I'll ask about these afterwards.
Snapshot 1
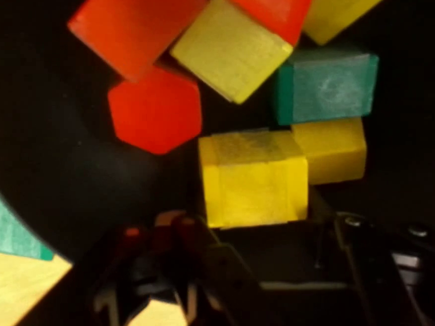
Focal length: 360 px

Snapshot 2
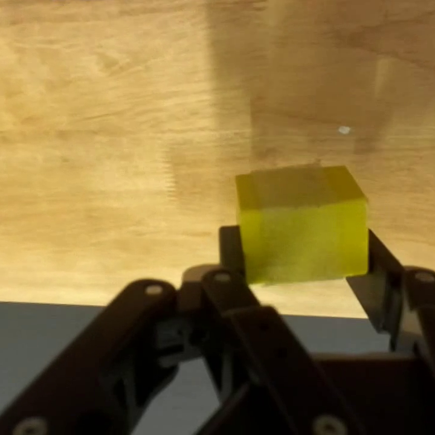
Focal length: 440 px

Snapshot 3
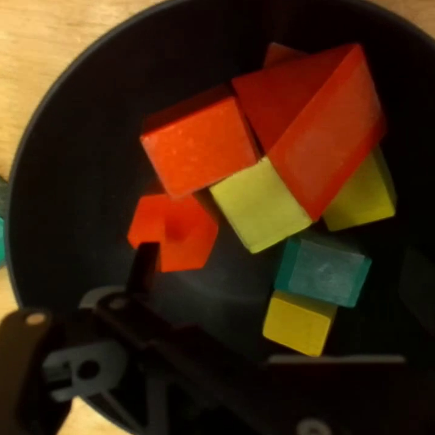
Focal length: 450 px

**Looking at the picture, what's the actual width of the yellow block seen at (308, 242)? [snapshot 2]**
4.1 cm.

